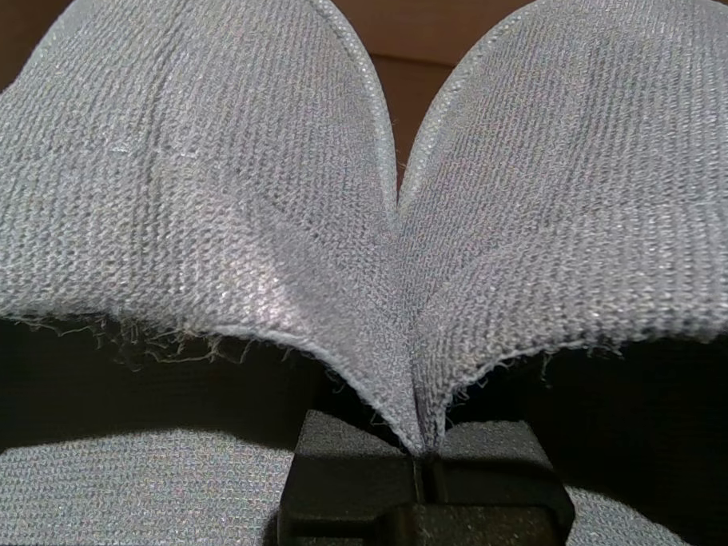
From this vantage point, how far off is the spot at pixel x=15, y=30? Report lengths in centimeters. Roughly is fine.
Roughly 87 cm

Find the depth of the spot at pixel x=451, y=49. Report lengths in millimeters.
Roughly 1047 mm

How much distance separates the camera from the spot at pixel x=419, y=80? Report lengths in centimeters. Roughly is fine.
Roughly 100 cm

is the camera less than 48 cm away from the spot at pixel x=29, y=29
Nope

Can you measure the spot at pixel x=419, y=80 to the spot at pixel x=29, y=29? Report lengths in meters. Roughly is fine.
Roughly 0.72 m

